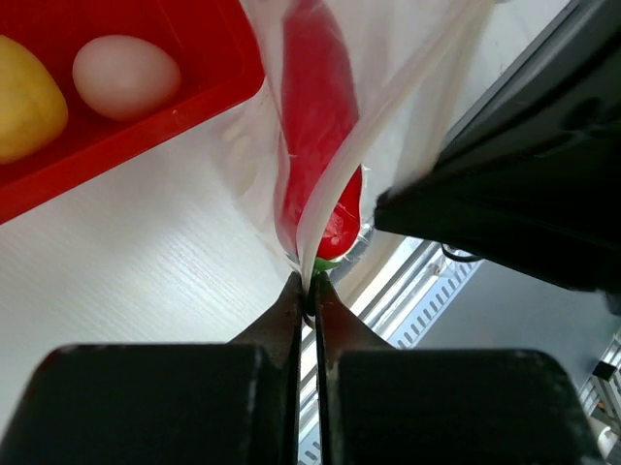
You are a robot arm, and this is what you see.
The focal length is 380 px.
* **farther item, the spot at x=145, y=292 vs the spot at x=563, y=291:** spot at x=563, y=291
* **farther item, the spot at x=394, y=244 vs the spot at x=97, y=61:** spot at x=394, y=244
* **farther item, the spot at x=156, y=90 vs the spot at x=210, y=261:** spot at x=210, y=261
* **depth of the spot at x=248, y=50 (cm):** 21.0
